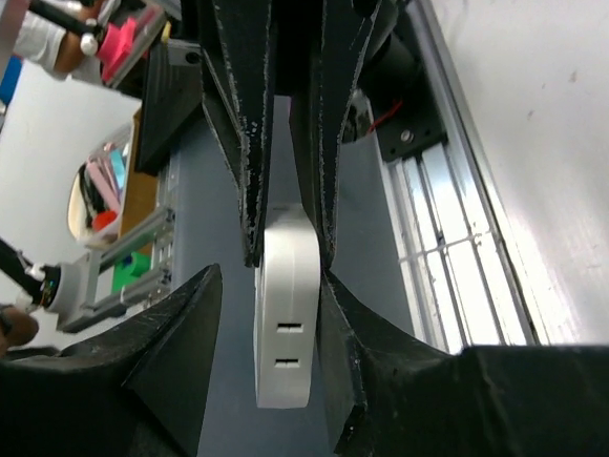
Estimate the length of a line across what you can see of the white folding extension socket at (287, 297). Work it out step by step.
True size ≈ 7.0 cm
Edge pixels: (285, 408), (289, 206)
Size in pixels = √((289 − 285)² + (408 − 206)²) = 202 px
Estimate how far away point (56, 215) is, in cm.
149.4
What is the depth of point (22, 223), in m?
1.651
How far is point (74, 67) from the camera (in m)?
1.333
